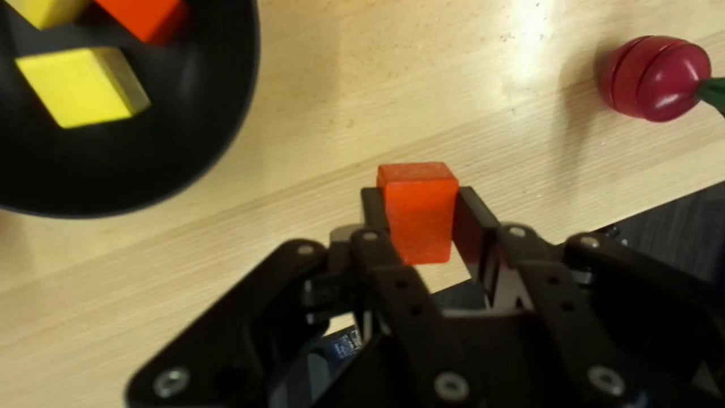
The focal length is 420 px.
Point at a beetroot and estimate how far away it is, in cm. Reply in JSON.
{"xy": [657, 78], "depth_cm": 25.3}
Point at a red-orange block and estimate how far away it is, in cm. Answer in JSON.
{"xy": [421, 226], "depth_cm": 16.2}
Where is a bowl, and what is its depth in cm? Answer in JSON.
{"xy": [192, 141], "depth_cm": 24.0}
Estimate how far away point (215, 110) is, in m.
0.23
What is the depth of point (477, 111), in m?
0.30
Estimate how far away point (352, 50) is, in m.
0.27
